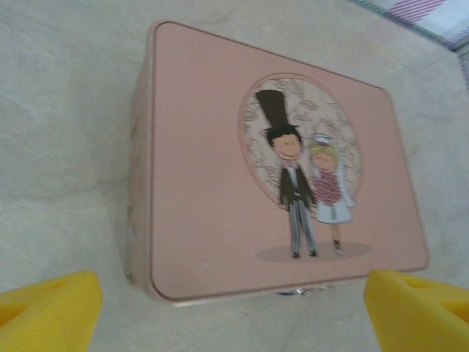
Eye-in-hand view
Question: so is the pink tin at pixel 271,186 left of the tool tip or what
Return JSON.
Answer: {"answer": false}

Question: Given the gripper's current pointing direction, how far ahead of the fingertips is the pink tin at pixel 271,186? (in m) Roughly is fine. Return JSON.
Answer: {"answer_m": 0.10}

